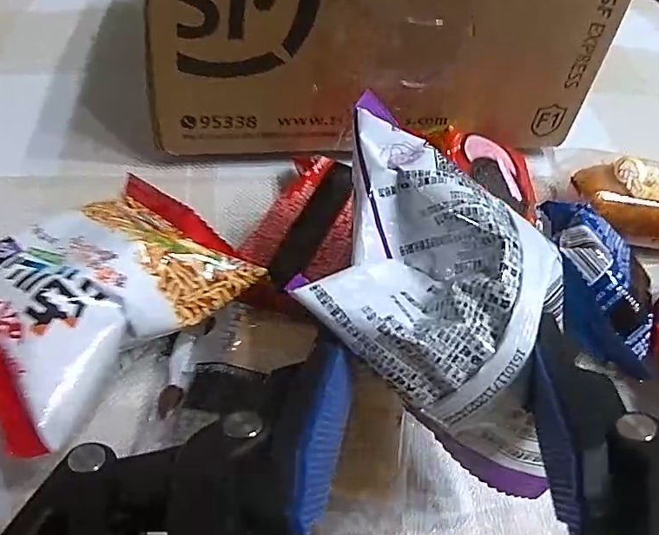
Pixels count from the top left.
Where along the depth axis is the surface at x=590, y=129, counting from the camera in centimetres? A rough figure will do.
~29 centimetres
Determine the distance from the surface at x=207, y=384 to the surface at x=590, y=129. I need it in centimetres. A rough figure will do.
~27 centimetres
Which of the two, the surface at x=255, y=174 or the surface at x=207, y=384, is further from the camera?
The surface at x=255, y=174
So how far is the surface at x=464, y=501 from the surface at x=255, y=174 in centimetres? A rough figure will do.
~16 centimetres
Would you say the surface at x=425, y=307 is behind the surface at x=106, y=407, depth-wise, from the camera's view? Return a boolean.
False
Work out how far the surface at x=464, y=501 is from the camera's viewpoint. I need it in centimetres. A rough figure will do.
~16 centimetres
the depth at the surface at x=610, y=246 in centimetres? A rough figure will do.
~18 centimetres
